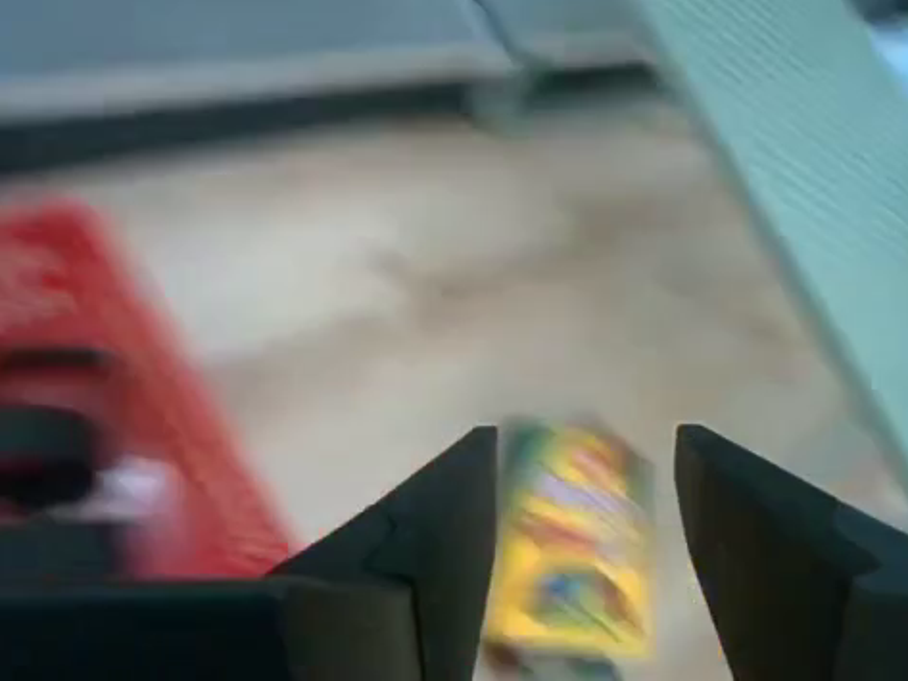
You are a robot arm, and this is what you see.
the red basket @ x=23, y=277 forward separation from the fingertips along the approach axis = 0.104 metres
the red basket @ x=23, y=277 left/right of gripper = left
